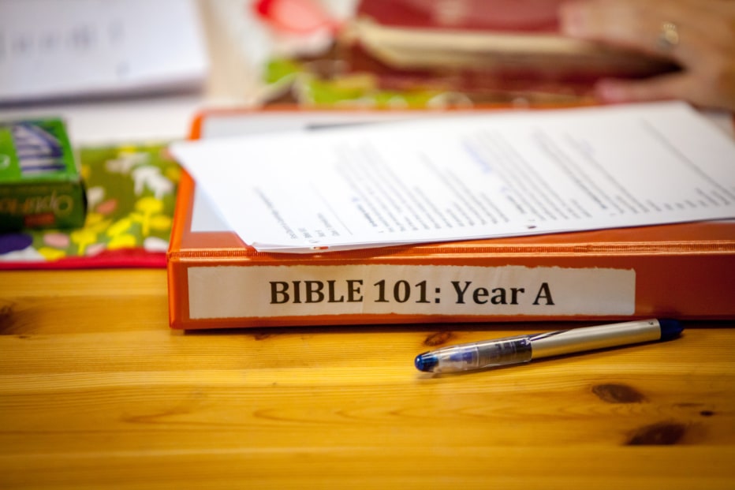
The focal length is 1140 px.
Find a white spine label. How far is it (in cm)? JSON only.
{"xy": [408, 289], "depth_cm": 60.4}
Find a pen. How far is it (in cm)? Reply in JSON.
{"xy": [545, 345], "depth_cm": 59.4}
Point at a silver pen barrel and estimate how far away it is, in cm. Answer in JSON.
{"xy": [594, 338], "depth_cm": 59.9}
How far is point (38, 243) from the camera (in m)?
0.666
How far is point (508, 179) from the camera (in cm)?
66.6
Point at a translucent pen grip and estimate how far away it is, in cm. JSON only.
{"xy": [476, 355], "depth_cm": 58.8}
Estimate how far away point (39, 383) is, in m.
0.579
